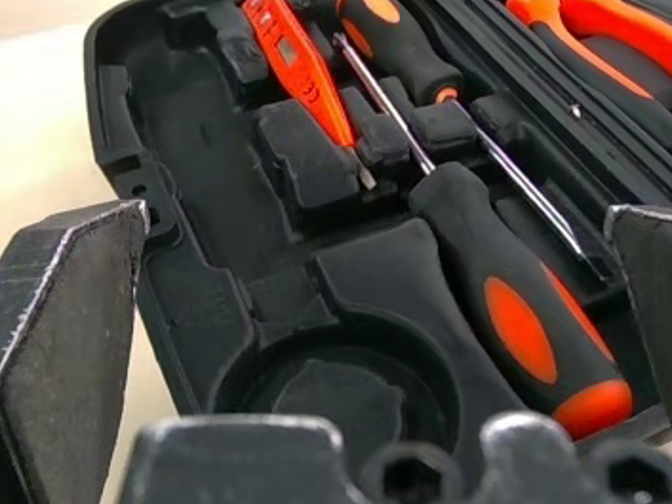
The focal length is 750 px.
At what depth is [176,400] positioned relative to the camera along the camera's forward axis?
0.556 ft

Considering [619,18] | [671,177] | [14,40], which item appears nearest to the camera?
[671,177]

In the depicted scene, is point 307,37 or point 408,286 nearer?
point 408,286

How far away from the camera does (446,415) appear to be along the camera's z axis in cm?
18.0

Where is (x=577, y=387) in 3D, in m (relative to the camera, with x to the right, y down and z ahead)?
(0.056, 0.031, 0.178)

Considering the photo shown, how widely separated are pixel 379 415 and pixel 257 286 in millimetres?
51

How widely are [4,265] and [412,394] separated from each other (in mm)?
130

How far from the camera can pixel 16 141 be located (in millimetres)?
292

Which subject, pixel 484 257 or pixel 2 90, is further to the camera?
pixel 2 90

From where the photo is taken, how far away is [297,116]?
0.834 feet

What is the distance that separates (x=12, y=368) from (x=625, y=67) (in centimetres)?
25.6

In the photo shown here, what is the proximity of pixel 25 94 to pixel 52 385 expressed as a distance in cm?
28.0

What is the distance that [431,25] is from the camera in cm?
29.3

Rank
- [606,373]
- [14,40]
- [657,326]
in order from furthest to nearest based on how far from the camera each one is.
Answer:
[14,40] → [606,373] → [657,326]

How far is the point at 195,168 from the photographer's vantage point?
0.259 metres

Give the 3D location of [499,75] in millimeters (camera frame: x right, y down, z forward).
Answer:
(58, -63, 262)

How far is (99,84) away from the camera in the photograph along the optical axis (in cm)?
27.0

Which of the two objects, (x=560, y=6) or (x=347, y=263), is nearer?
(x=347, y=263)

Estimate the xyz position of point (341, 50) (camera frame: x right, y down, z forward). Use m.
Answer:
(0.002, -0.079, 0.289)

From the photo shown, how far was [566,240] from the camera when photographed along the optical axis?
21.8cm

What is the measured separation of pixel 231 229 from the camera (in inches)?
9.33

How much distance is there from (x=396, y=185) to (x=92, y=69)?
0.398 ft

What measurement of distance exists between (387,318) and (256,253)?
53 mm
